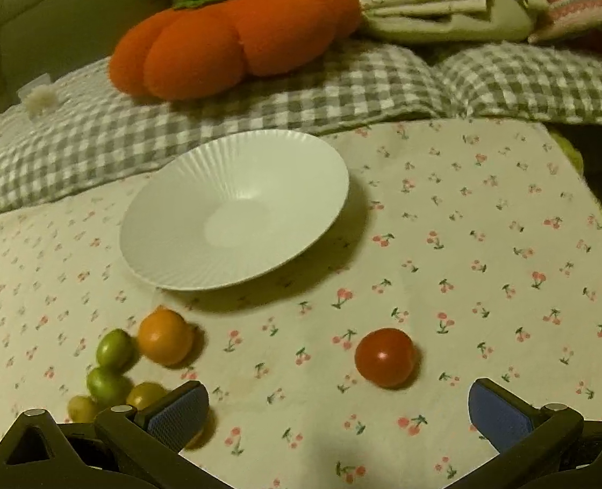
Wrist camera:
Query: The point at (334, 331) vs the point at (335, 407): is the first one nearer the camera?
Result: Nope.
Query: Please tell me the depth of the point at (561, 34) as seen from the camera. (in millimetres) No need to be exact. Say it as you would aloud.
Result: Four hundred thirty-eight millimetres.
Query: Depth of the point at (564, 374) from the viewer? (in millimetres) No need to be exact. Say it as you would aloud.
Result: Two hundred seven millimetres.
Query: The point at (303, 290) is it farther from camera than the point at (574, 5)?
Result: Nope.
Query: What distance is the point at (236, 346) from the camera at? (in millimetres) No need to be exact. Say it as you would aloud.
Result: Two hundred seventy-nine millimetres.
